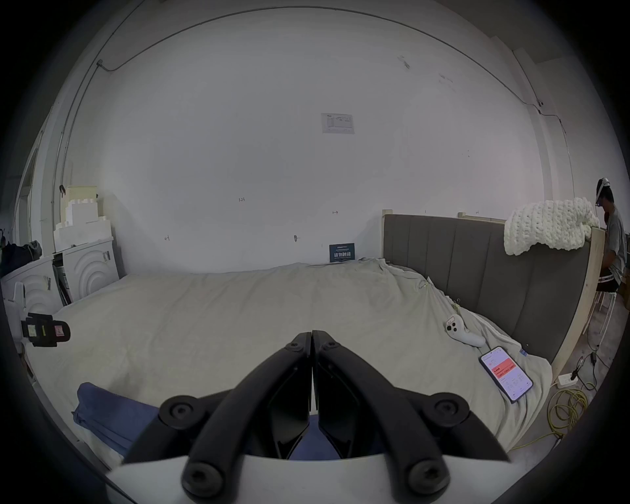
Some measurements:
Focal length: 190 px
What distance separates the point at [359, 190] from the camera (m)? Tell me briefly.
The point at [359, 190] sits about 1.199 m away.
what depth is the point at [221, 250] at
Measure in m. Tell me briefly.
Around 1.169 m.
How far back from the point at [417, 304] is the point at [243, 194] along the optical axis (m)? Tell me briefly.
Approximately 0.560 m.
I need to know which of the point at [255, 136] and the point at [455, 181] is farther from the camera. Tell me briefly.
That would be the point at [455, 181].
Does the point at [332, 224] sit beyond the 2.9 m mark from the camera? Return a boolean.
false
How much distance lies between the point at [455, 181] and the point at [332, 224], point to point (m)? Tell me briefly.
approx 1.190 m
need distance the point at [221, 250] to the point at [359, 190]
Measure in m. Tell me briefly.
Estimated: 1.019 m.
